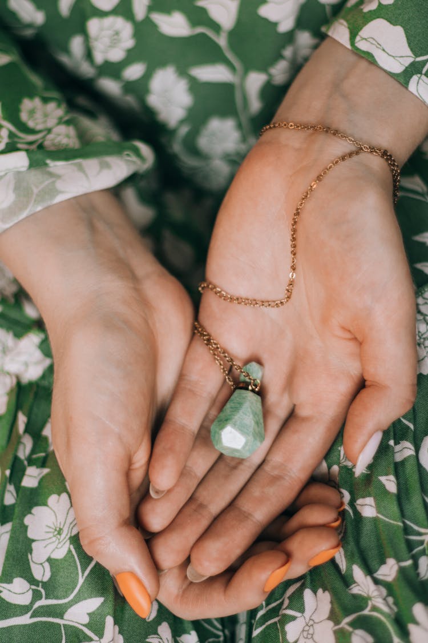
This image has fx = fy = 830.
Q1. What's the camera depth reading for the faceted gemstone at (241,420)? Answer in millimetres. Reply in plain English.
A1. The camera sees the faceted gemstone at (241,420) at a depth of 321mm.

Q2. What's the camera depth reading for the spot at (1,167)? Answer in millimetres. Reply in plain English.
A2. The camera sees the spot at (1,167) at a depth of 329mm.

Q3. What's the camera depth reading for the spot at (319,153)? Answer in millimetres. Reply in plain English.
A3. The camera sees the spot at (319,153) at a depth of 340mm.

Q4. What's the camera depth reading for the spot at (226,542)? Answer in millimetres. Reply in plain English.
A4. The camera sees the spot at (226,542) at a depth of 312mm.

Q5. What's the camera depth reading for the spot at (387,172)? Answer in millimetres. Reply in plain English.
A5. The camera sees the spot at (387,172) at a depth of 335mm.

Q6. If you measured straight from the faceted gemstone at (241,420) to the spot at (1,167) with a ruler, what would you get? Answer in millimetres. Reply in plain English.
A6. The direct distance between the faceted gemstone at (241,420) and the spot at (1,167) works out to 137mm.

